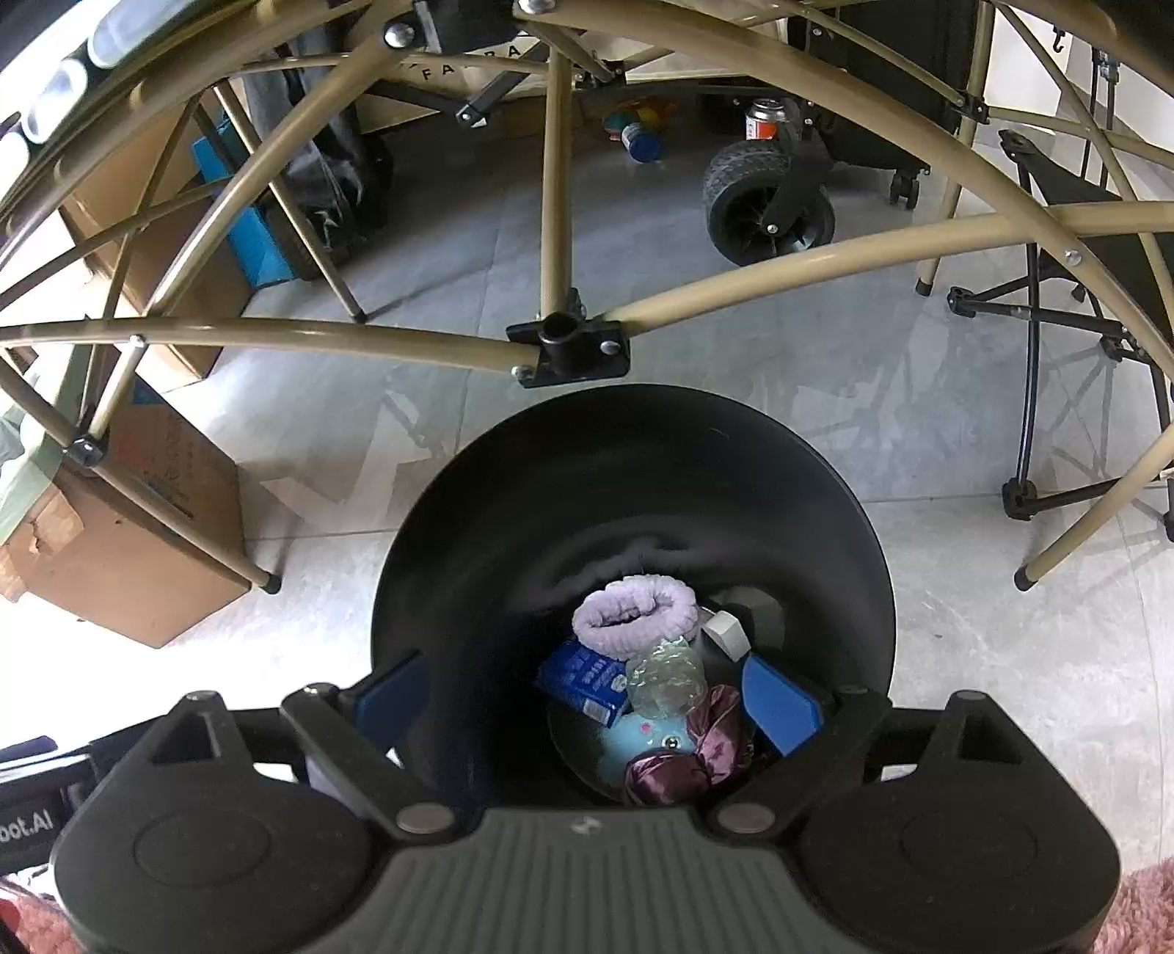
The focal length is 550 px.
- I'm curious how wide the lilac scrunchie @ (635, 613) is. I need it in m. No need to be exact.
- 0.06m
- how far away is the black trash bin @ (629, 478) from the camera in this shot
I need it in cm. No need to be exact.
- 31cm
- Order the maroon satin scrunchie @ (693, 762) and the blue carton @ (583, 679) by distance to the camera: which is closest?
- The maroon satin scrunchie
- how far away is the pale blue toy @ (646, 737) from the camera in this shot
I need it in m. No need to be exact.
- 0.40m
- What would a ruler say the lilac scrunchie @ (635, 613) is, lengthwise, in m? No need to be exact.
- 0.10m
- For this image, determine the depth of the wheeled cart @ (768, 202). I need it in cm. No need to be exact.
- 57cm
